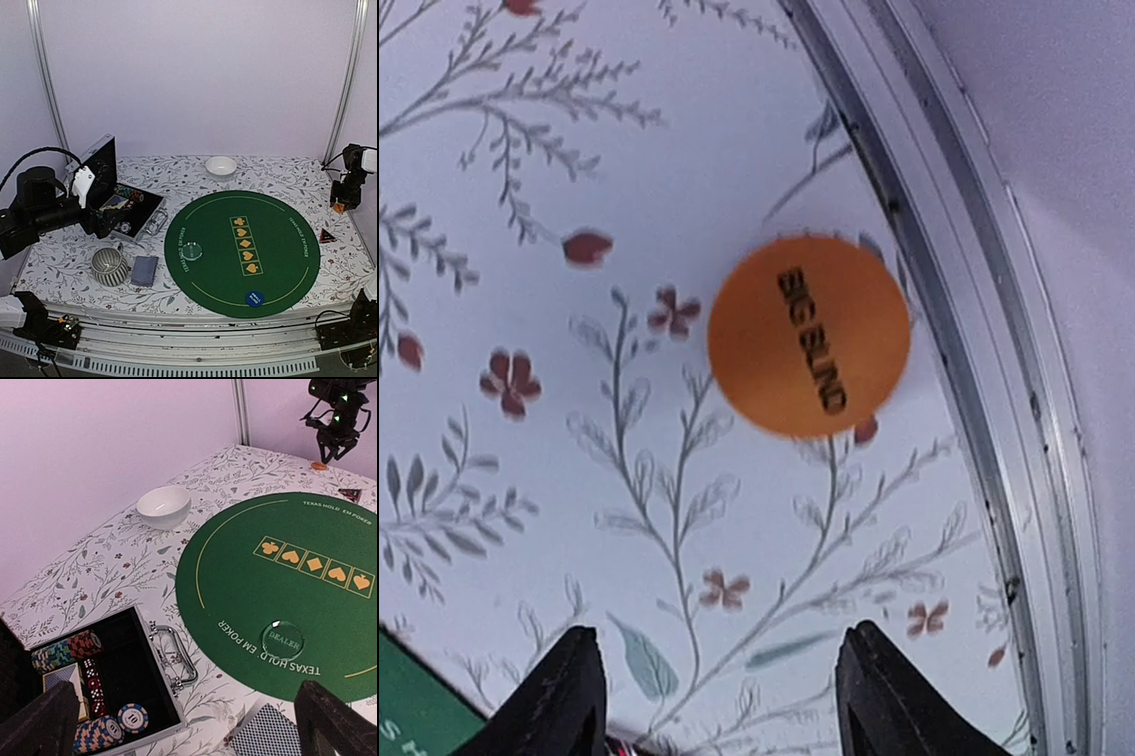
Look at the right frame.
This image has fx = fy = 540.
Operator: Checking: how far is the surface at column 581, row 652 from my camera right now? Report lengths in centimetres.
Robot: 8.2 cm.
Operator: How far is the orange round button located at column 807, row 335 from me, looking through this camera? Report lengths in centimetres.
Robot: 12.6 cm.
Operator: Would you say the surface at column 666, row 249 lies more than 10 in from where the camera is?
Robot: Nope.
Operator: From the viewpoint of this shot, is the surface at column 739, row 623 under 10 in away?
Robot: Yep.
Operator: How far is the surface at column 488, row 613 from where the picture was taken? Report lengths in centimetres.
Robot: 13.6 cm.
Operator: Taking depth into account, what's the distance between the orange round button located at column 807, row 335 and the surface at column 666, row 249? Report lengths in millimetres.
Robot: 39 mm.
